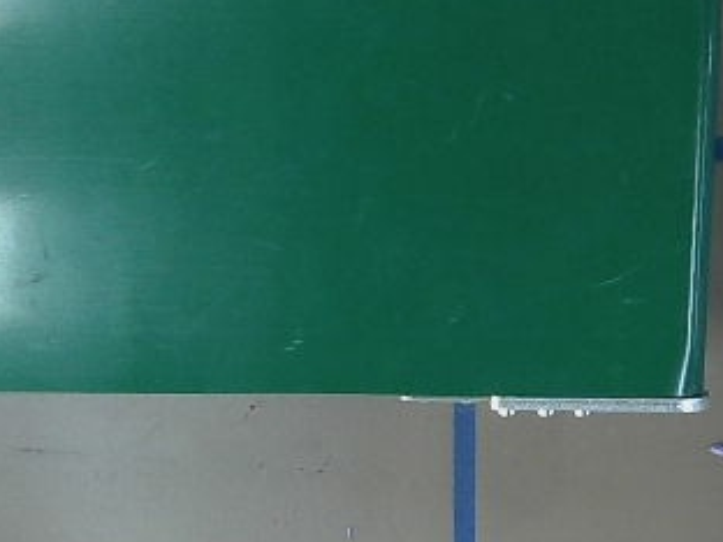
The range from the camera to the spot at pixel (425, 293) is thirty-nine centimetres.
In terms of distance to the camera, between the spot at pixel (615, 147) and the spot at pixel (687, 517) the larger belongs to the spot at pixel (687, 517).
The z-distance from the camera to the spot at pixel (536, 77) is thirty-seven centimetres.
The distance between the lens and the spot at pixel (47, 207) is forty centimetres.
